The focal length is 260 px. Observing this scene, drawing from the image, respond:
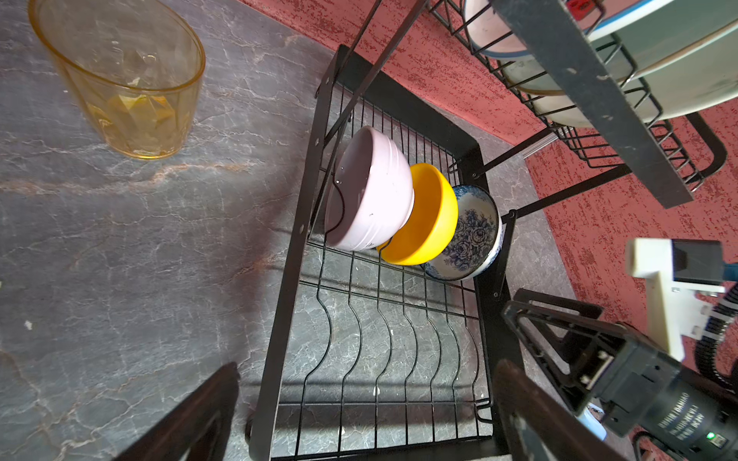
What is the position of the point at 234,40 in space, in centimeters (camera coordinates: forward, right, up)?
(32.8, -16.7, 22.4)

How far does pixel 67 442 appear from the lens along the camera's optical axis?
0.15 m

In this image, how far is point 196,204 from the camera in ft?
0.78

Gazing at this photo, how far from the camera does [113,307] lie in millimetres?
183

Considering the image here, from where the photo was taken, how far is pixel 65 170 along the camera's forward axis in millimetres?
196

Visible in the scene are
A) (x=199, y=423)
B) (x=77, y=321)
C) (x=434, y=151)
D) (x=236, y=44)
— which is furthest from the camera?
(x=434, y=151)

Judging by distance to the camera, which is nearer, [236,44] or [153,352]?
[153,352]

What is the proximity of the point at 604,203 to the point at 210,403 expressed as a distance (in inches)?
33.98

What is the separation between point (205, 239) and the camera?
0.23 metres

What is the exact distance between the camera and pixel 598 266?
0.65m

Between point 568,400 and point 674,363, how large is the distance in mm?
69

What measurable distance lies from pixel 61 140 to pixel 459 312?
1.470 feet

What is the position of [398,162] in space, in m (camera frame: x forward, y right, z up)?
(0.222, 0.027, 0.053)

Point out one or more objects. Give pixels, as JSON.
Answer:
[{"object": "amber tumbler", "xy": [124, 76]}]

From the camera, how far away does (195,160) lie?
0.25 metres

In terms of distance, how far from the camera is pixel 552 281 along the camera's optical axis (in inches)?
22.77

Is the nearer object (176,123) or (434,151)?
(176,123)

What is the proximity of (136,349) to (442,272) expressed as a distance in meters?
0.30
